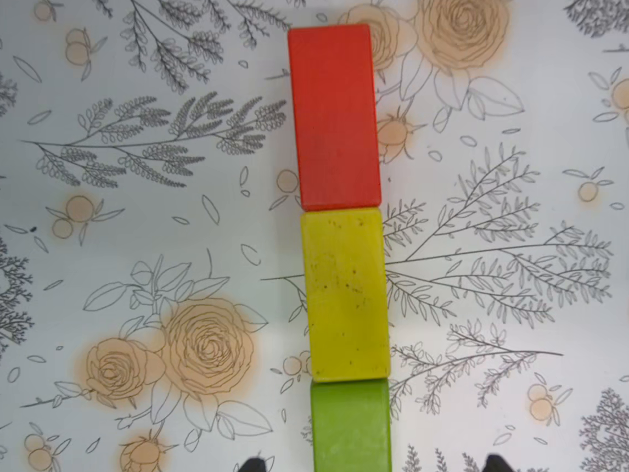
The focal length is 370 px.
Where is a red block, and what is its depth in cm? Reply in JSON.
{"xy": [331, 66], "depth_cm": 13.0}
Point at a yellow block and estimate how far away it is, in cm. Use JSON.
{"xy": [342, 233], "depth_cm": 13.4}
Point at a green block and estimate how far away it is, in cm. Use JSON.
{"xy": [349, 405], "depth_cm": 13.8}
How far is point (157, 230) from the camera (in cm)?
16.1
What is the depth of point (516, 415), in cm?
17.1
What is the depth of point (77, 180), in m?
0.159
